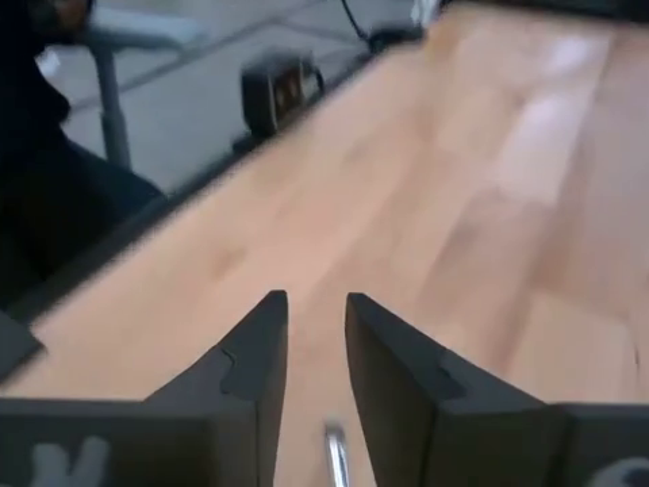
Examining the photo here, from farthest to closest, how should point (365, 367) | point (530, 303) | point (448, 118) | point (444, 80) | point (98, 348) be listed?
point (444, 80)
point (448, 118)
point (530, 303)
point (98, 348)
point (365, 367)

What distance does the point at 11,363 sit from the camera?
180 millimetres

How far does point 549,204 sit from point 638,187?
0.231 feet

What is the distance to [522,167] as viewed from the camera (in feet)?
1.065

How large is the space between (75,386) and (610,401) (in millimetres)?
230

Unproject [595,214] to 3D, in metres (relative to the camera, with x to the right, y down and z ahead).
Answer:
(0.168, -0.018, 0.289)

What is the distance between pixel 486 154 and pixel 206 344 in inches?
9.70

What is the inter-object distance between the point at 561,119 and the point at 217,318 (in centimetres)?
32.9

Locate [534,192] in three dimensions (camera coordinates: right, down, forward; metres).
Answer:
(0.138, -0.033, 0.303)

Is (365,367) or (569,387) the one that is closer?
(365,367)

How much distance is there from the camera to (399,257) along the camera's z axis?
251mm

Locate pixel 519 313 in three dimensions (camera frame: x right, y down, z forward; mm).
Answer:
(96, 35, 227)

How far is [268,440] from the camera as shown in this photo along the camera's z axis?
2.82 inches

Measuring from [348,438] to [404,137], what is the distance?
24.3 cm

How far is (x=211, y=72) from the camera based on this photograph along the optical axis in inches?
94.72

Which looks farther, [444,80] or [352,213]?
[444,80]

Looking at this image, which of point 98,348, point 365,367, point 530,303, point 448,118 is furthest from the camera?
point 448,118

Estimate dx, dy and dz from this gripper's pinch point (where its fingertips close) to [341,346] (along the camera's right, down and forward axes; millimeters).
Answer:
(8, 29, 96)

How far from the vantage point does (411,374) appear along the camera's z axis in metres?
0.070

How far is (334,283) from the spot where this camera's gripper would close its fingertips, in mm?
125

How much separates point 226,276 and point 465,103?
27.7 cm

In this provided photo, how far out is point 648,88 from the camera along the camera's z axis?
1.417ft

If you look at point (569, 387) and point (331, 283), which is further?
point (331, 283)

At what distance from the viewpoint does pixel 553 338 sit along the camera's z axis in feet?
0.711

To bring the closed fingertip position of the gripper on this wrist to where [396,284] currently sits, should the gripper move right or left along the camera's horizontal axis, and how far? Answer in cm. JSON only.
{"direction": "right", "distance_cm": 3.8}

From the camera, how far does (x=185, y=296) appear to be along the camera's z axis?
8.73 inches

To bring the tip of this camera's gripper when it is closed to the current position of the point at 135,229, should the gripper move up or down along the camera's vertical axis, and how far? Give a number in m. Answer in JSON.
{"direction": "up", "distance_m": 0.028}
